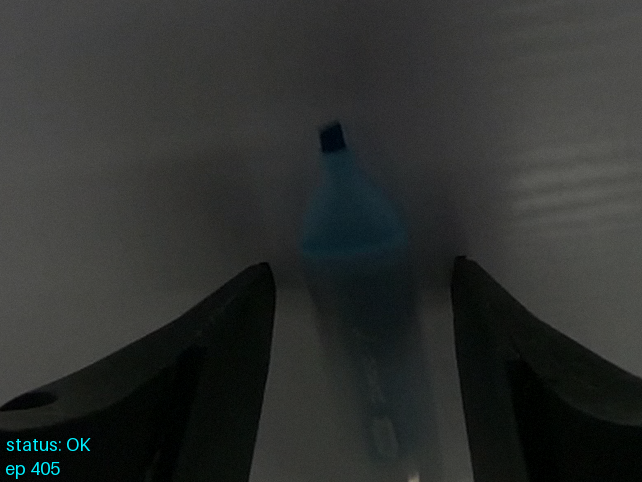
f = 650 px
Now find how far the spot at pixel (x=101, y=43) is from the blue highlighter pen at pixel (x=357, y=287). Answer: 7.5 cm.
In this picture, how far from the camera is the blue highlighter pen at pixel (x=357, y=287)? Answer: 14.6 cm.
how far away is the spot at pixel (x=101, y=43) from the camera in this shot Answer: 13.4 cm.
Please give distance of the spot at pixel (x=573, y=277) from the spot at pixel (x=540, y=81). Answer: 5.0 cm.
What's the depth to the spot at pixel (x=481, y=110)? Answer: 13.4 cm.
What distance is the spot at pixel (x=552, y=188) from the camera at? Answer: 14.1 cm.
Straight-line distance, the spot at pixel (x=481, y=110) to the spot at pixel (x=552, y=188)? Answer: 2.5 cm.
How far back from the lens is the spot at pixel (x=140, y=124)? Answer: 14.2 cm.
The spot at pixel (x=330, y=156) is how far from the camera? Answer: 13.9 cm.
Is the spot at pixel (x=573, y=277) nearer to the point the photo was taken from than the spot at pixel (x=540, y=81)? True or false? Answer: False.
